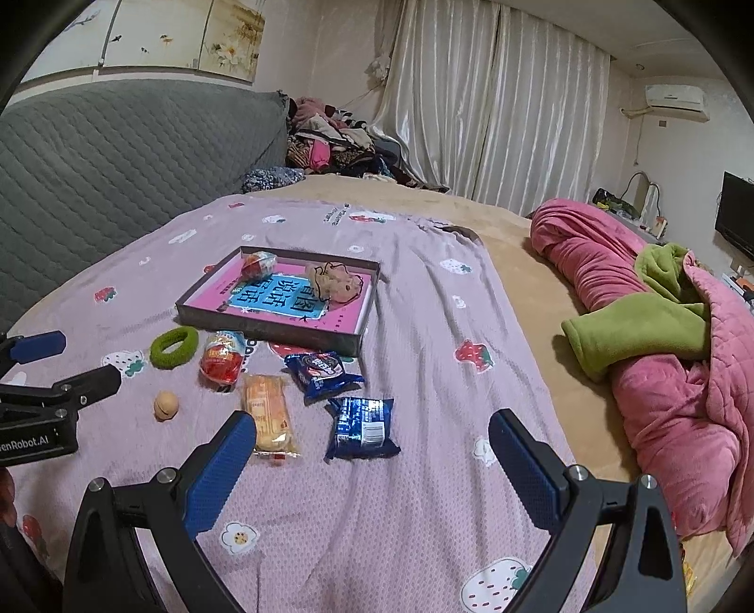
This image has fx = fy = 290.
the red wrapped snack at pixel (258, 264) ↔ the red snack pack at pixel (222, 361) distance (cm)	24.6
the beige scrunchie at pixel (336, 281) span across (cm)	9.9
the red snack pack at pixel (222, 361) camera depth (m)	0.293
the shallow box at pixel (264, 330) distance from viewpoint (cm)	38.4
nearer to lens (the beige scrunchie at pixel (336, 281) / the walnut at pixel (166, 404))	walnut
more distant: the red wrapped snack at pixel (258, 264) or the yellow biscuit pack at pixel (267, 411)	red wrapped snack
